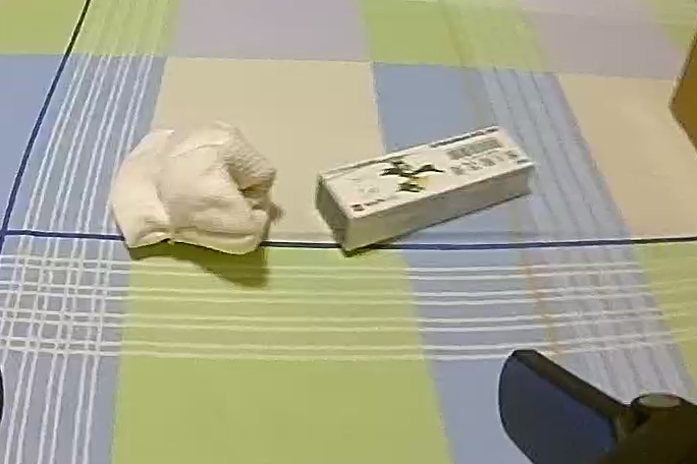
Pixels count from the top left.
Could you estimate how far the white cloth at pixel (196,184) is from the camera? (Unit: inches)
~14.3in.
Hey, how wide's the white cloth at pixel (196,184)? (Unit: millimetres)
~58mm.
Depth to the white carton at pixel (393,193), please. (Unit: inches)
~15.8in.
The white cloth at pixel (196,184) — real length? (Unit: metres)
~0.082m.
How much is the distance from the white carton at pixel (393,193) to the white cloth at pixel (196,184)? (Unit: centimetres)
~10.8cm.
